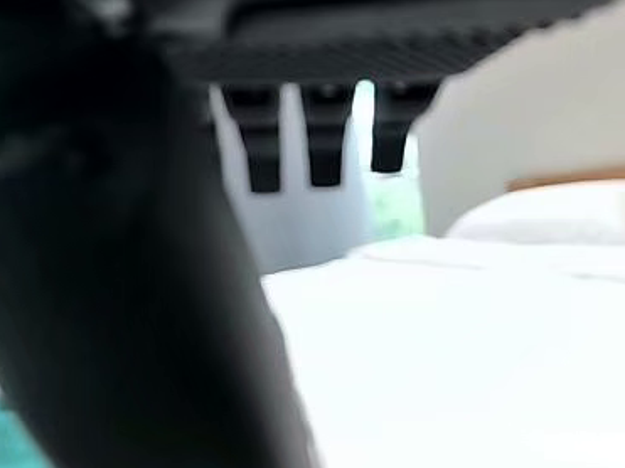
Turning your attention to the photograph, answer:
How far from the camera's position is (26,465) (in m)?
0.35

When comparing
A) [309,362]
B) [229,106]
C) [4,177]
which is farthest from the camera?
[309,362]

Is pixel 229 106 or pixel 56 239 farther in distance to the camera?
pixel 229 106

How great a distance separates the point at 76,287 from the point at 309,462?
0.04 metres

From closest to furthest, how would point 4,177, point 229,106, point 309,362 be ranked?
point 4,177 → point 229,106 → point 309,362

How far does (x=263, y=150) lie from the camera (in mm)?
153

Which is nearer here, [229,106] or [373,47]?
[373,47]

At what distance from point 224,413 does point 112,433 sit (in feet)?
0.05

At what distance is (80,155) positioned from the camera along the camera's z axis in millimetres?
58

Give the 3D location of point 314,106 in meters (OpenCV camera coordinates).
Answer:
(0.000, -0.036, 0.140)

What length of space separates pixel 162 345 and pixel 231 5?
0.04 m

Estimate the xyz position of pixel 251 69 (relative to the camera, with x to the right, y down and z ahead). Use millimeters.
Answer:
(-10, -27, 82)

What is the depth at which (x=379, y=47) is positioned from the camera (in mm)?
75

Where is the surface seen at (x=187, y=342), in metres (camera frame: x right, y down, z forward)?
(-0.016, 0.014, 0.066)

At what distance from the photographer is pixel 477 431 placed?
39.5 cm

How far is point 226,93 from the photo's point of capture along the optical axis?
0.12 metres

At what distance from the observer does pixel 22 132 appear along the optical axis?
0.06m

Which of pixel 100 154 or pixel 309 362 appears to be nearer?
pixel 100 154

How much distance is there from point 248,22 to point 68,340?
0.05 metres

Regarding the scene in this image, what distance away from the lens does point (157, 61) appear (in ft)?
0.21

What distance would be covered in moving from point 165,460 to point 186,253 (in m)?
0.03

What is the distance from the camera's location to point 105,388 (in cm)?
6.6
